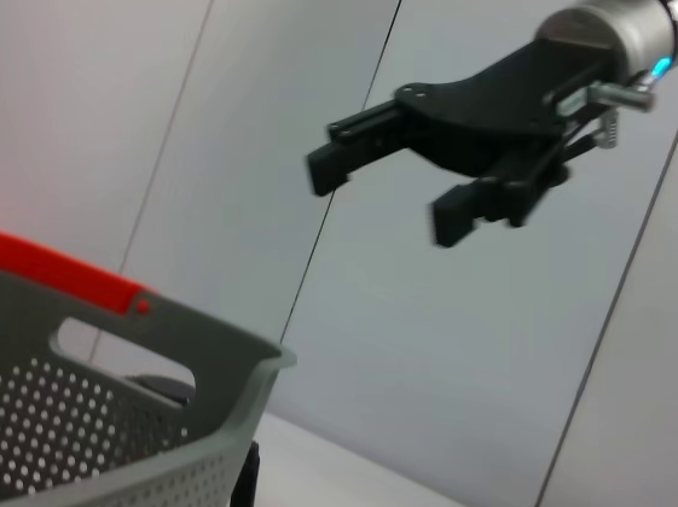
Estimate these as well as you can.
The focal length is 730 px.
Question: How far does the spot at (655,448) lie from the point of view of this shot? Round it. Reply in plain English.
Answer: The spot at (655,448) is at a depth of 85 centimetres.

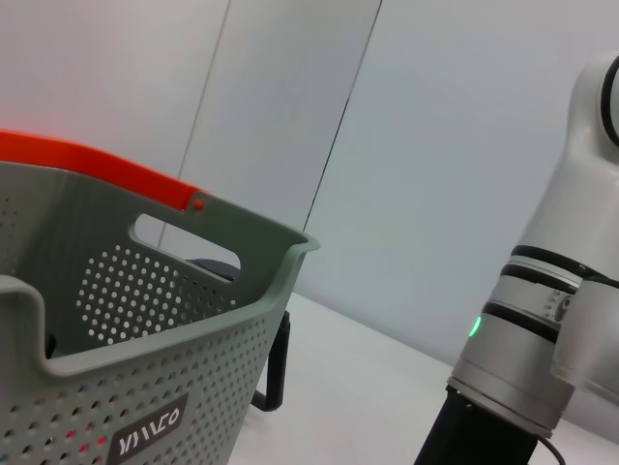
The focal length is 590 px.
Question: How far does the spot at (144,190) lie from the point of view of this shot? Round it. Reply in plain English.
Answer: The spot at (144,190) is at a depth of 50 centimetres.

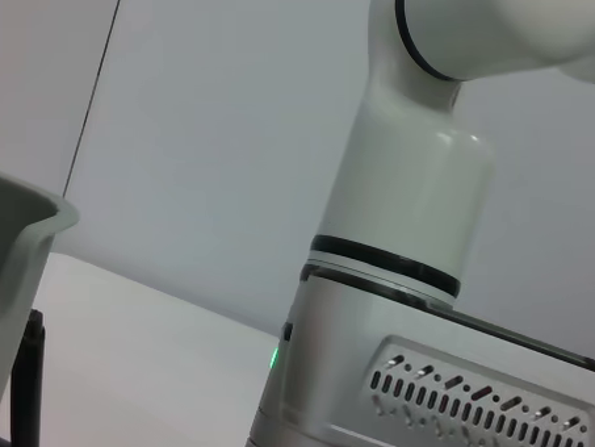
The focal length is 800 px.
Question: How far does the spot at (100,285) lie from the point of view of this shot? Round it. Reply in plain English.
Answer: The spot at (100,285) is at a depth of 85 centimetres.

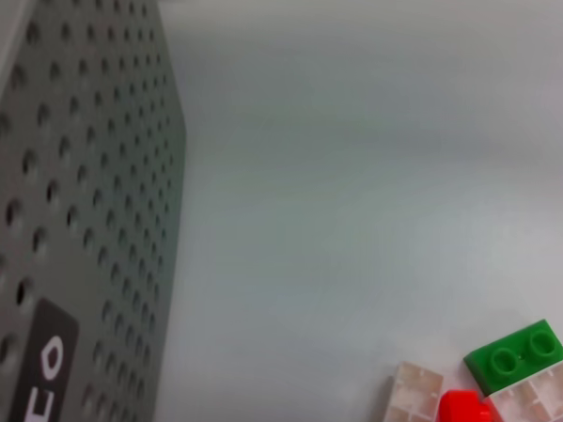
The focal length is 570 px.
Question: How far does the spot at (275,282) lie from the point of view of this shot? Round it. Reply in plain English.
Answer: The spot at (275,282) is at a depth of 22 centimetres.

